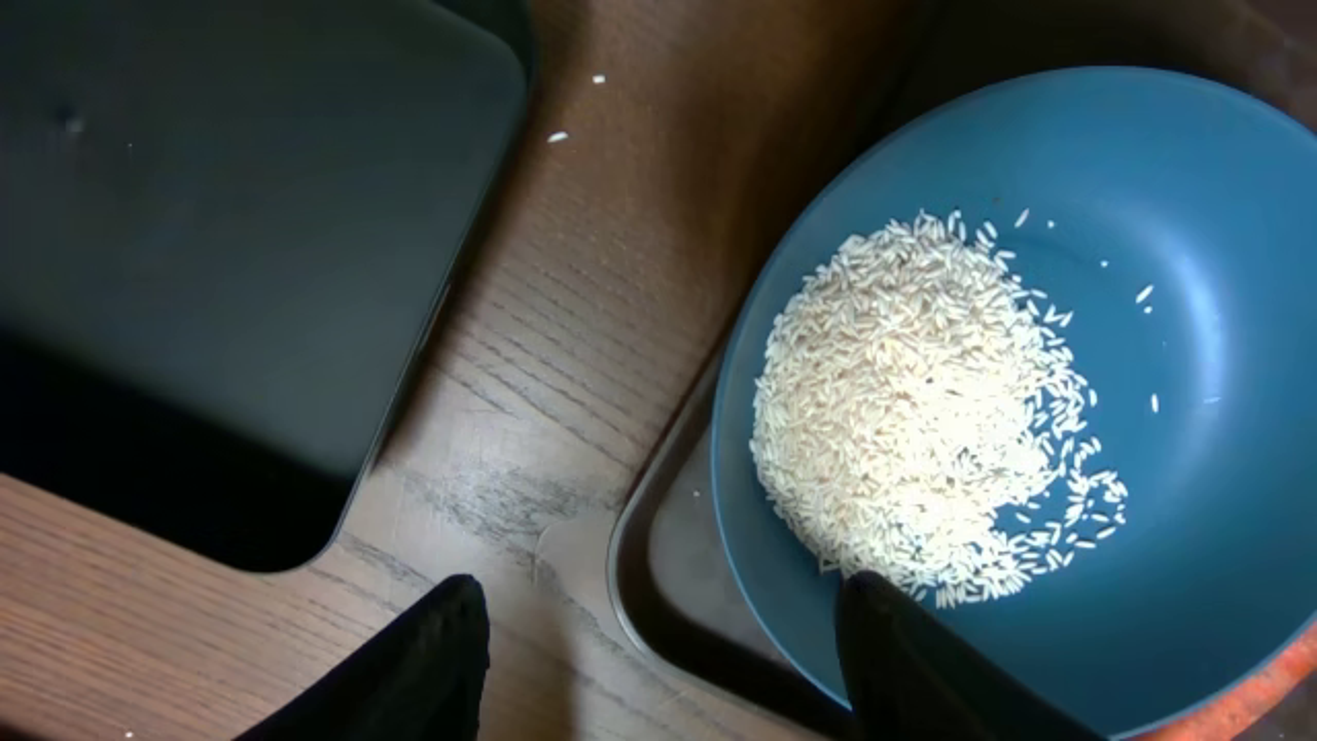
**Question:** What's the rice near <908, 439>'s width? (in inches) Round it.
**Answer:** 4

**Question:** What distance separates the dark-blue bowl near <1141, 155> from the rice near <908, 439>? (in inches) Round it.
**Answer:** 4

